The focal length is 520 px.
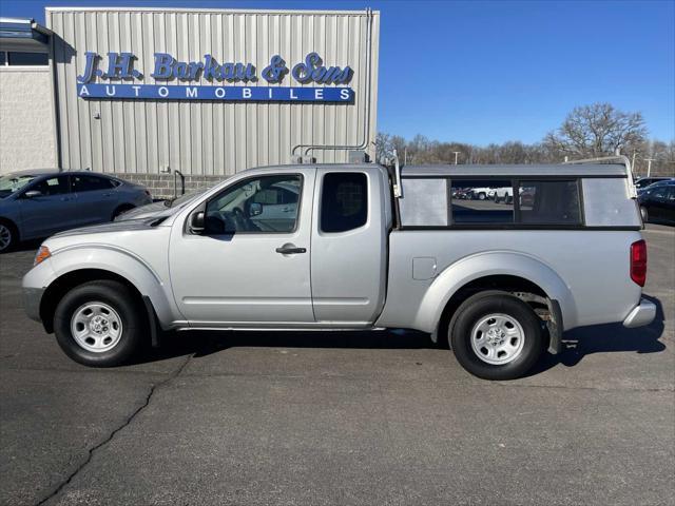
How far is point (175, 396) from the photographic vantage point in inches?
162

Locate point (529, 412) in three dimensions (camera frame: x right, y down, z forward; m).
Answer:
(1.45, 1.20, 3.95)

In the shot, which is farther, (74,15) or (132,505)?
(74,15)

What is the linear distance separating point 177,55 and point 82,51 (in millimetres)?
2834

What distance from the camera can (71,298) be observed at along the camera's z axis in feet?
15.1

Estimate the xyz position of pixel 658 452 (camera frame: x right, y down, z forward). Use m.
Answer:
(2.07, 1.29, 3.39)

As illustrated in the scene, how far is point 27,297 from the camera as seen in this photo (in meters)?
4.66

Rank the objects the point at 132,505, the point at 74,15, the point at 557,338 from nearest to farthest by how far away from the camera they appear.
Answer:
the point at 132,505, the point at 557,338, the point at 74,15

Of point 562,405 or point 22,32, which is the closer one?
point 562,405

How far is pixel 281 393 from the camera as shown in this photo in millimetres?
4203

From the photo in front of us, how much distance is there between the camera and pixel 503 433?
11.9 ft

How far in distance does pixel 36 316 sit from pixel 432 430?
3.59 m

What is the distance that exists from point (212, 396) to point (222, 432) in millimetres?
616

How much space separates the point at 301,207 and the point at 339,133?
11788 mm

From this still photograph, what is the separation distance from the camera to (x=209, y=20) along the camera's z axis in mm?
15289

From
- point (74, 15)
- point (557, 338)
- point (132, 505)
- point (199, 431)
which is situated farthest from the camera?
point (74, 15)

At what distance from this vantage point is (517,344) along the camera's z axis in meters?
4.55

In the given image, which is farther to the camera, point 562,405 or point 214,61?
point 214,61

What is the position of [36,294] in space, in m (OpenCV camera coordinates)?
(-2.66, 0.37, 4.64)

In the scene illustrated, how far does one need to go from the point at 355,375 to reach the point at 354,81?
12658mm

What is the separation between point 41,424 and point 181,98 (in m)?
13.6

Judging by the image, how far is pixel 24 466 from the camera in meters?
3.09

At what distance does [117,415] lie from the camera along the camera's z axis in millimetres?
3785
